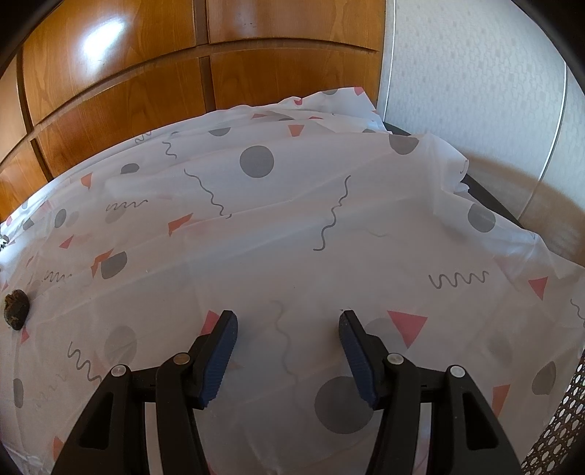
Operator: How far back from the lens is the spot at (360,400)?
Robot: 9.3 cm
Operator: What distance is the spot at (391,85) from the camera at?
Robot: 37.1 cm
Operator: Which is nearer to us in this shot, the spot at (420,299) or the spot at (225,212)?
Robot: the spot at (420,299)
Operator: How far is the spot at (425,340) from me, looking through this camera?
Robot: 11.1 cm
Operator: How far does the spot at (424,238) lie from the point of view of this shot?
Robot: 16.5 cm
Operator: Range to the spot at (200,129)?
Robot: 31.1 cm
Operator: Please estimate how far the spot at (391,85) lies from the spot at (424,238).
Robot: 45.0 cm
